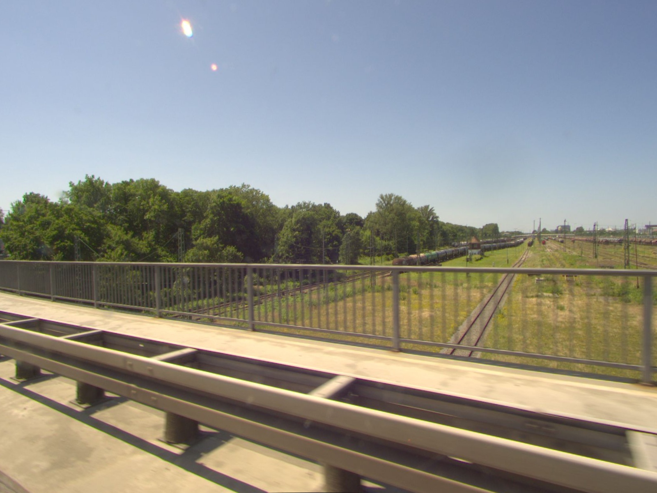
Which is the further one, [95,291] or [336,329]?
[336,329]

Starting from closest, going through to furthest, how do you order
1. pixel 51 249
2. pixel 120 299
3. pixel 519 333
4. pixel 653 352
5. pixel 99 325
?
1. pixel 99 325
2. pixel 120 299
3. pixel 653 352
4. pixel 519 333
5. pixel 51 249

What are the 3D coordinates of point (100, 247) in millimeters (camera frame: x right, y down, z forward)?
(-39389, 168, 68021)

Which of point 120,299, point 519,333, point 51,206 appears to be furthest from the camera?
point 51,206

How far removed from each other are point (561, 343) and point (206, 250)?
5384 centimetres

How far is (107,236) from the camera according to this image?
71.6 meters

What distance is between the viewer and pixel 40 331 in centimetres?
434

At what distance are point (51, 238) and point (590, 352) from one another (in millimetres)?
71369

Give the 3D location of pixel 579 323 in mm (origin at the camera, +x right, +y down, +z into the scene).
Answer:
(27356, 8146, 45179)

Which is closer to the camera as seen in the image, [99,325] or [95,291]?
[99,325]

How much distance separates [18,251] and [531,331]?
68897 mm

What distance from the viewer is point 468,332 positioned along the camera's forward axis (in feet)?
142

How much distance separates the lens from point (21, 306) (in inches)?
364

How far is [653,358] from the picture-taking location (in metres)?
32.5

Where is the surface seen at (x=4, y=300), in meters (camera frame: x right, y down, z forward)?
(-8.66, 1.38, 10.35)

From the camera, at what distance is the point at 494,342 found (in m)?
37.9

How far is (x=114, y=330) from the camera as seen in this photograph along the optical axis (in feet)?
20.9

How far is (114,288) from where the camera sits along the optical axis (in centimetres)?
832

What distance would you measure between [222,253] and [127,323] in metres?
65.9

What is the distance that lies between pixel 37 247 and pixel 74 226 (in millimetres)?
7920

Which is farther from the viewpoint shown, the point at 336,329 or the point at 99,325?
the point at 336,329

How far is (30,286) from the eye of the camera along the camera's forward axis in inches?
432

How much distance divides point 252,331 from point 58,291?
1344 inches
